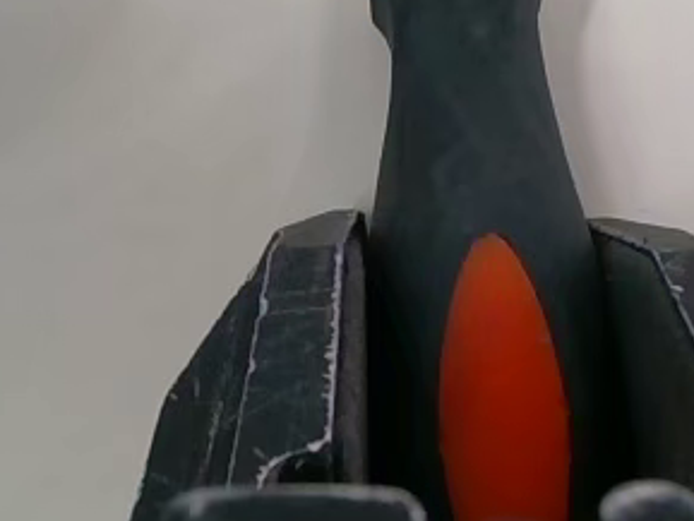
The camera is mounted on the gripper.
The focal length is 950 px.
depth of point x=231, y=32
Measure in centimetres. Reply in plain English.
Roughly 11.4 cm from the viewpoint.

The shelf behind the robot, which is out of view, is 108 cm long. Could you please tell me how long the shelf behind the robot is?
The shelf behind the robot is 108 cm long.

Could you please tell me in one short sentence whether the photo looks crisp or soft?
The photo looks rather soft, with little fine detail.

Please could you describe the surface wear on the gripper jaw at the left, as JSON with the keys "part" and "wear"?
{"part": "left gripper jaw", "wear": "pale scratches and scuffed, chipped edges"}

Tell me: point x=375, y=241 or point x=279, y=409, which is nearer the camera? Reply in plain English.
That's point x=279, y=409.

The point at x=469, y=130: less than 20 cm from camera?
yes

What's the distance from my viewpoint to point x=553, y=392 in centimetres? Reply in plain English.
8.1 cm, roughly.

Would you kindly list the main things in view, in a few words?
Gripper jaws, a dark handle-like object with an orange inset, a pale surface.

